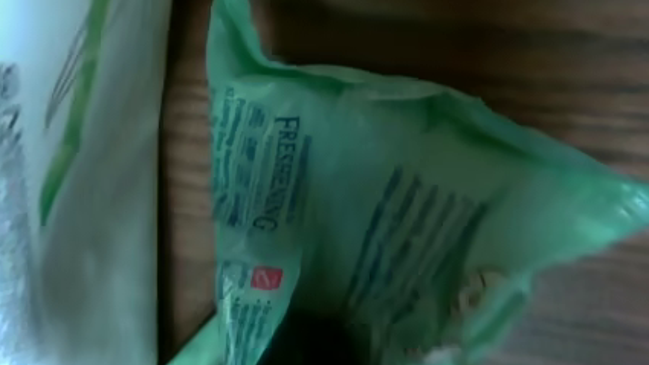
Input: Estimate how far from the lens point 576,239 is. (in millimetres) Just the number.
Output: 97
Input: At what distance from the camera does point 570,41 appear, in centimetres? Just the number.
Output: 9.2
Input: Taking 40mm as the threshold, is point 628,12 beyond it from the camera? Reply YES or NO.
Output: YES.
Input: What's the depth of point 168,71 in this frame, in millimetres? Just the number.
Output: 114
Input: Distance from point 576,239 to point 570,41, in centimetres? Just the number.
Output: 3.8
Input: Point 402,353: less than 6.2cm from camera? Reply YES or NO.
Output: NO.
